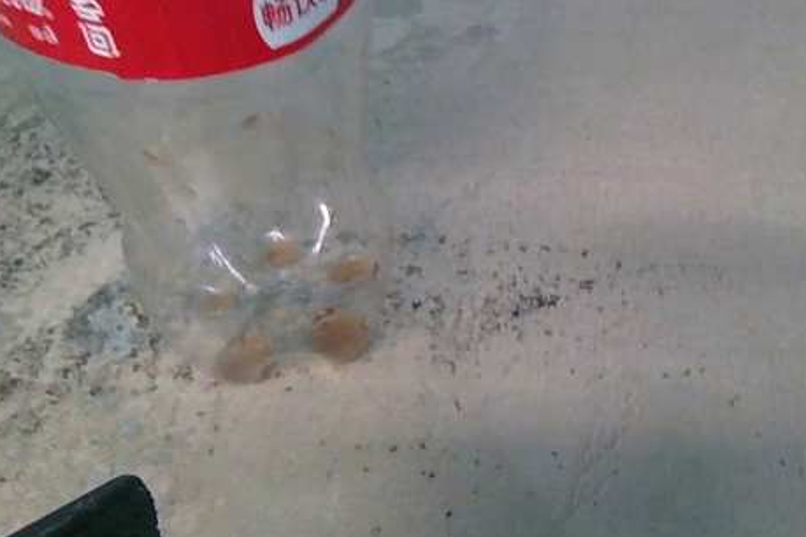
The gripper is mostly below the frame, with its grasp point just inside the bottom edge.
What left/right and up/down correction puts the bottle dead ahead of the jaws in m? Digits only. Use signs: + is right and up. [-0.048, +0.062]
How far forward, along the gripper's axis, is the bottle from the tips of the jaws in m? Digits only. 0.040
